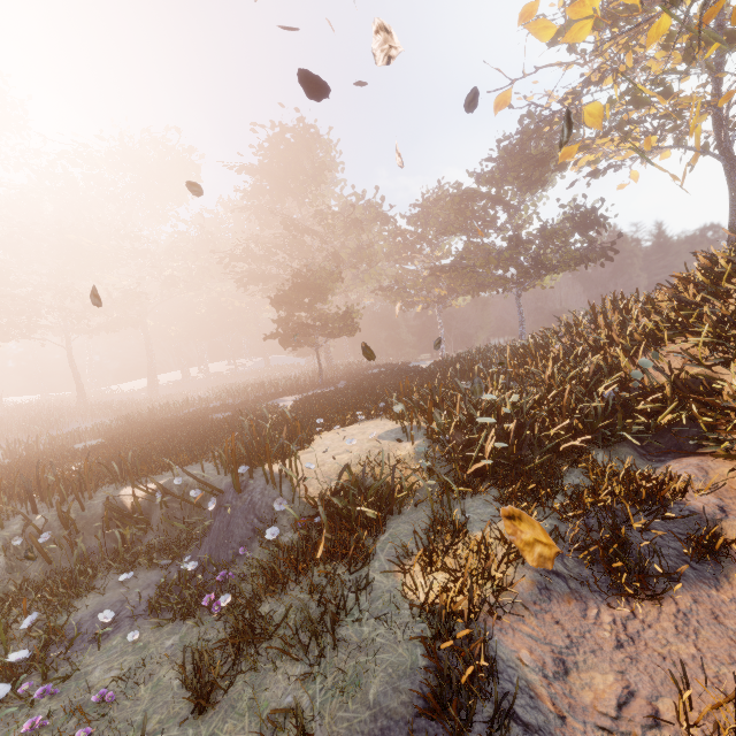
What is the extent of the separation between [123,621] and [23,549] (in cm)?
421

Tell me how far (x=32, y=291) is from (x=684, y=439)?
165ft

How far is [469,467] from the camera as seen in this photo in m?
7.26

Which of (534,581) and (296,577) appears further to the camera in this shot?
(296,577)

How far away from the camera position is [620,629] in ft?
14.1

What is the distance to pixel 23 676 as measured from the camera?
4.89 m

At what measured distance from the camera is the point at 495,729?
2.98m

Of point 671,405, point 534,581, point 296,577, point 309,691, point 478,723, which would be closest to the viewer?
point 478,723

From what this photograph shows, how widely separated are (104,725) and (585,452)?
28.1 ft

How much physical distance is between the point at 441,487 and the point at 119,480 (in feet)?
28.3

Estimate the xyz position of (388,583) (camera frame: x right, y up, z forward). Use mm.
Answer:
(278, -2980, 5086)

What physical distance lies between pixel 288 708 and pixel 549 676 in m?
2.62

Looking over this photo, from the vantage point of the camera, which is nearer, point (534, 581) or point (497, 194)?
point (534, 581)

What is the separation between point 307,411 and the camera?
1486 centimetres

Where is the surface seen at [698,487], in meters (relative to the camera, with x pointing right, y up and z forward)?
(5.57, -2.01, 6.20)

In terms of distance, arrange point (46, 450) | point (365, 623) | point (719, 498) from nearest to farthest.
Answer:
point (365, 623), point (719, 498), point (46, 450)

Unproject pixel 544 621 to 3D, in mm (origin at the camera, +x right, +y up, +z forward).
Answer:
(2125, -3052, 4430)

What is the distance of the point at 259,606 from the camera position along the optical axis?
5.02 meters

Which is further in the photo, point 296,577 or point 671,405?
point 671,405

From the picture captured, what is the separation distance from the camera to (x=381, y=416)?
1290cm

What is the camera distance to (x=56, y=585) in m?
7.26

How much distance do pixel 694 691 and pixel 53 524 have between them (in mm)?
11441

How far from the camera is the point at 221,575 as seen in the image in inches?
230
